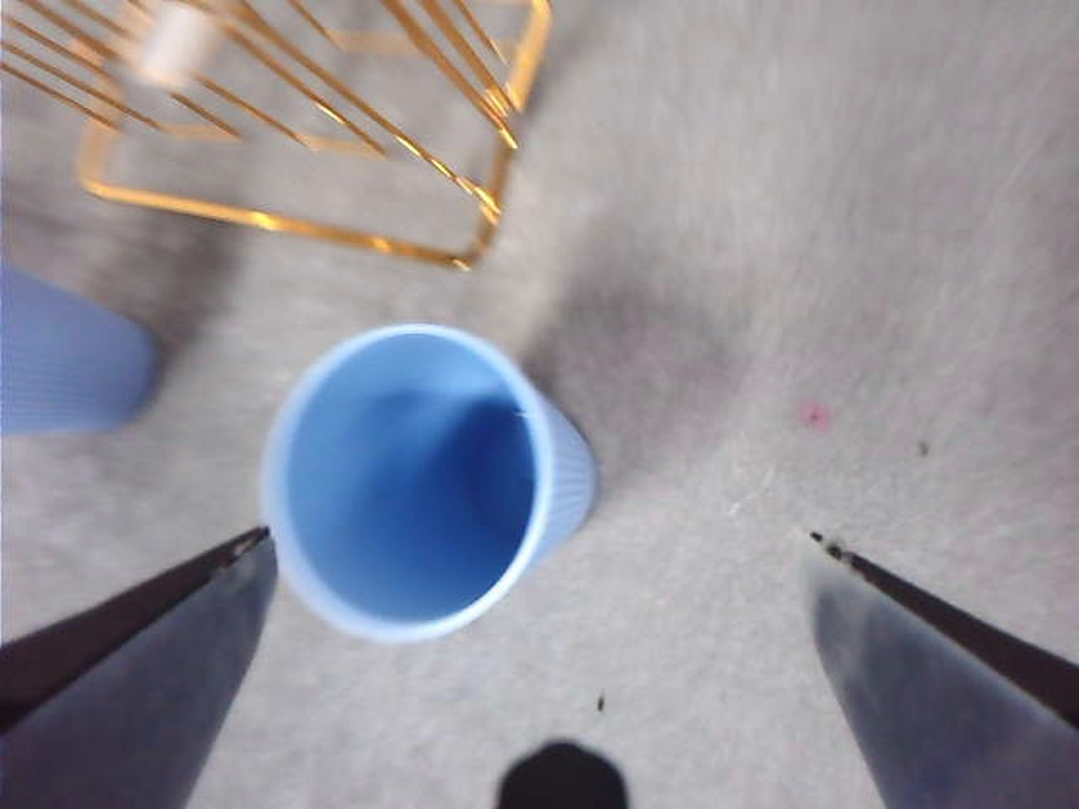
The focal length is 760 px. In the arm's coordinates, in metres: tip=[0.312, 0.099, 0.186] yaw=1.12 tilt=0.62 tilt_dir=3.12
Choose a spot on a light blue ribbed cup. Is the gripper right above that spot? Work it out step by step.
Light blue ribbed cup: at (425, 476)
Going straight down, the gripper lands at: (681, 564)
Error right in the picture ≈ -0.091 m
Error up in the picture ≈ 0.032 m
Picture right, in the arm's axes = (cos(yaw), sin(yaw)) = (cos(1.12), sin(1.12)) = (0.436, 0.900)
Picture up, in the arm's axes = (-sin(yaw), cos(yaw)) = (-0.900, 0.436)
Move = error right × picture right + error up × picture up = -0.091 × (0.436, 0.900) + 0.032 × (-0.900, 0.436) = (-0.068, -0.068) m
New position = tip + move = (0.312, 0.099) + (-0.068, -0.068) = (0.244, 0.031) m
Distance to move = √((-0.068)² + (-0.068)²) = 0.096 m
Lined up (within 0.02 m)? 0.096 ≥ 0.02, so no
